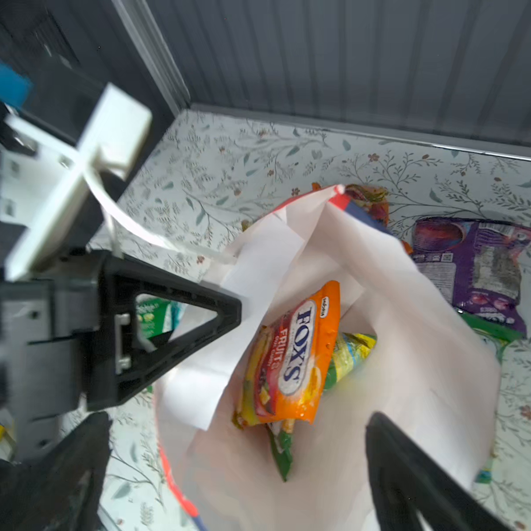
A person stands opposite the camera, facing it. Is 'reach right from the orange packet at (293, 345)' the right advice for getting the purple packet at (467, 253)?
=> no
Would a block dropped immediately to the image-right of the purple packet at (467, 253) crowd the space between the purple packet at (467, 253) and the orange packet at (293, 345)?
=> no
